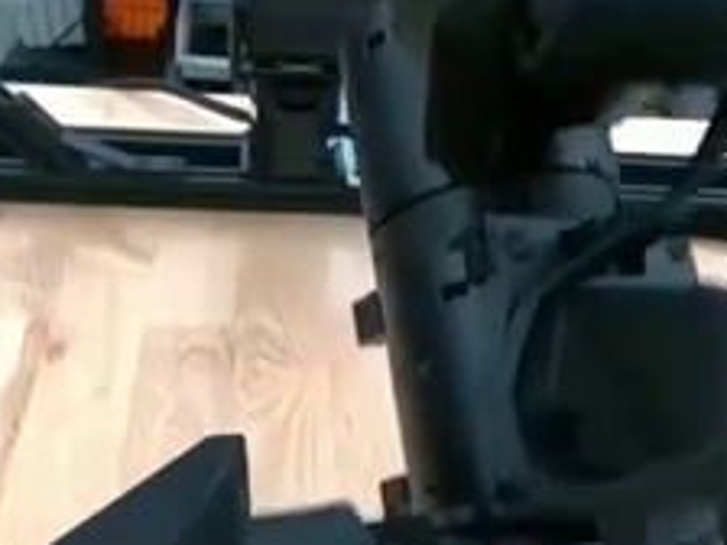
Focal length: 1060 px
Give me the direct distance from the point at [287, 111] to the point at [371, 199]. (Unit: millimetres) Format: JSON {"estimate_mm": 429}
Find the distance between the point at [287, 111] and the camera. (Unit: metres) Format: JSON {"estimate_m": 0.640}
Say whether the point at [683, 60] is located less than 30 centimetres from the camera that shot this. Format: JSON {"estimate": true}
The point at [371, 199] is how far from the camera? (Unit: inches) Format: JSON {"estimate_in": 8.7}
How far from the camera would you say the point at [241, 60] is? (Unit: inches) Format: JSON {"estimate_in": 25.0}
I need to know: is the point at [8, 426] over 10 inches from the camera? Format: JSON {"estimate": true}
